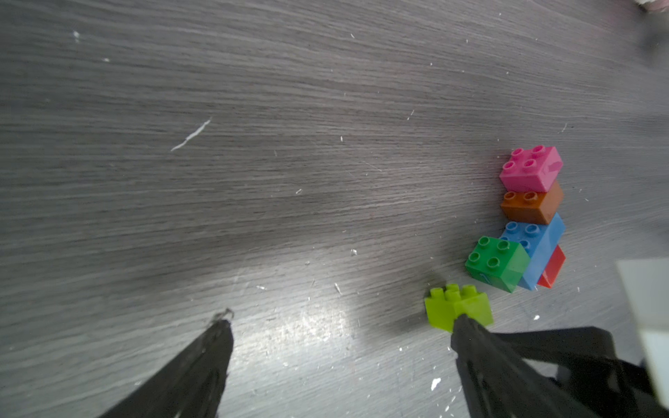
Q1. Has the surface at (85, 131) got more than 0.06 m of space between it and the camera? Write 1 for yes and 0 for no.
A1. 1

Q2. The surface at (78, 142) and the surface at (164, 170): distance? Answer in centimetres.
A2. 3.2 cm

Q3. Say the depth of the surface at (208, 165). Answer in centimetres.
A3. 12.2 cm

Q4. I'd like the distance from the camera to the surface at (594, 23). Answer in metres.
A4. 0.262 m

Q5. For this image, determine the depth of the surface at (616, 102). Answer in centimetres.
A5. 28.8 cm

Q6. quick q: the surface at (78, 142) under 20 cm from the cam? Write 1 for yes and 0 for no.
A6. 1

